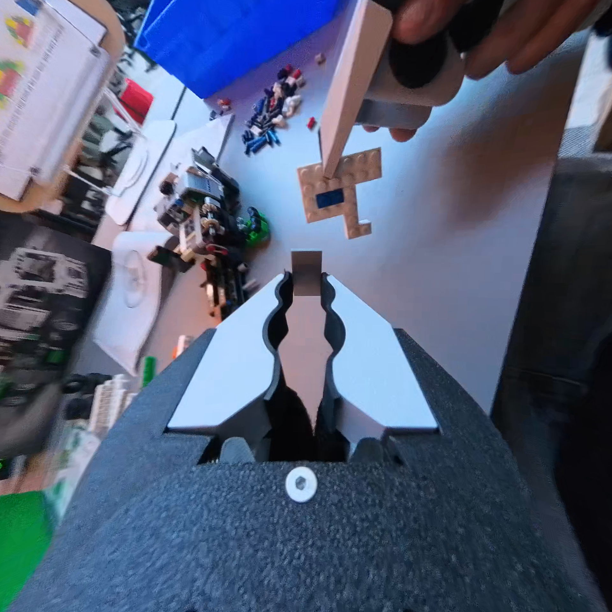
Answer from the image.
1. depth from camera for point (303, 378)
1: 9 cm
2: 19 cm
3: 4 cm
2
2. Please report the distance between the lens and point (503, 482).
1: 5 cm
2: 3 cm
1
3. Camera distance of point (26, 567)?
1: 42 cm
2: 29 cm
2
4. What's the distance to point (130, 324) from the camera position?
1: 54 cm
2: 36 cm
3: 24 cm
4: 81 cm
2
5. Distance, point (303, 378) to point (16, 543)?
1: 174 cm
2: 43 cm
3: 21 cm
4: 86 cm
2
